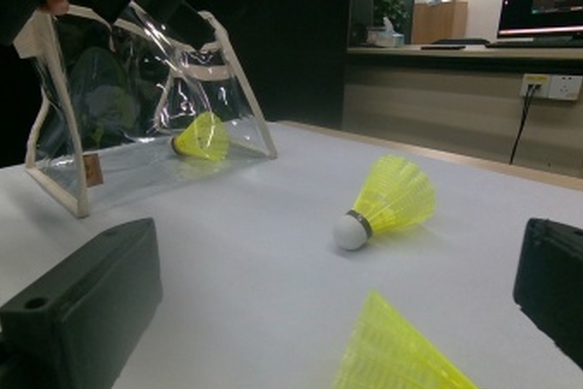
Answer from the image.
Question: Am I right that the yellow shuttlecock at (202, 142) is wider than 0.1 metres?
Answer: No.

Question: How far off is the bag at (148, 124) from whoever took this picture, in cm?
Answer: The bag at (148, 124) sits about 45.4 centimetres away.

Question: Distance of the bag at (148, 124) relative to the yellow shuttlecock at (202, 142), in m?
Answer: About 0.066 metres.

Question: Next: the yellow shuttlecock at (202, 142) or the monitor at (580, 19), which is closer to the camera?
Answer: The yellow shuttlecock is closer to the camera.

